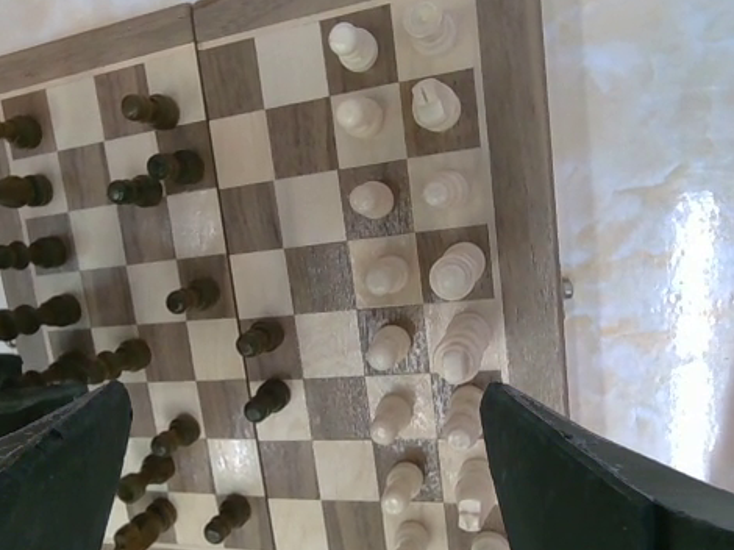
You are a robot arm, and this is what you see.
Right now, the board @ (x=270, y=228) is 14.3cm from the gripper tips.
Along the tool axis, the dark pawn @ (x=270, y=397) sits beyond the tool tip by 7.0cm.
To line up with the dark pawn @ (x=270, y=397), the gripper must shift left.
